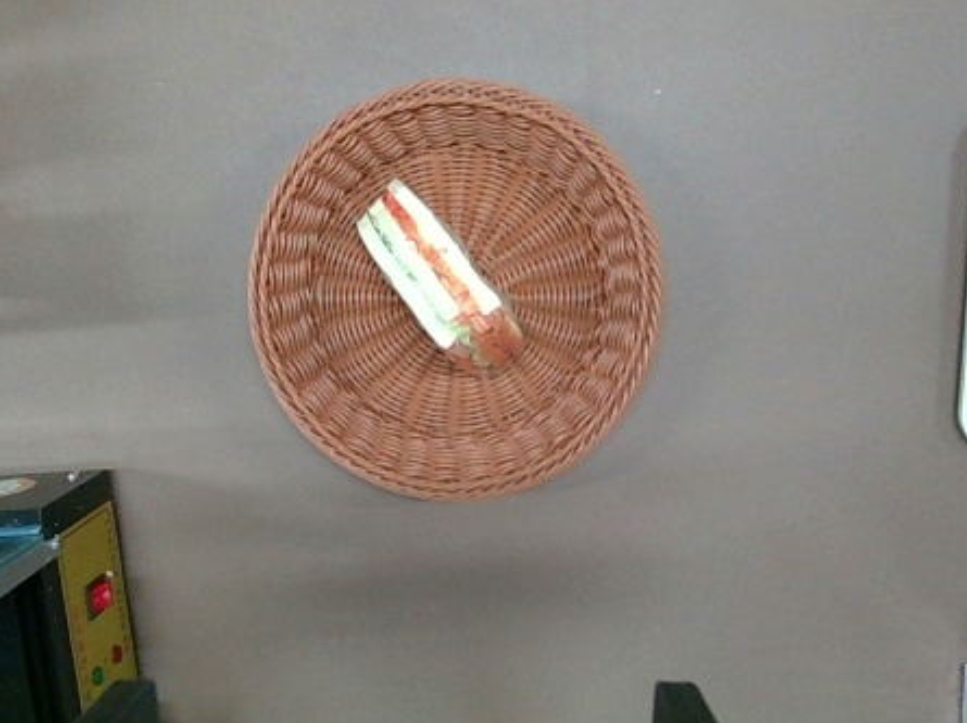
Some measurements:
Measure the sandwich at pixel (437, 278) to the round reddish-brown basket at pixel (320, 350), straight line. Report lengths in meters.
0.138 meters

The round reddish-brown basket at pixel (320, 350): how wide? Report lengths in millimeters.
292 millimeters

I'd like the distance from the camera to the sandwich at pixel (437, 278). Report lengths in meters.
0.545 meters

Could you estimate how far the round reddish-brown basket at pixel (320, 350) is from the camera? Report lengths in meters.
0.640 meters

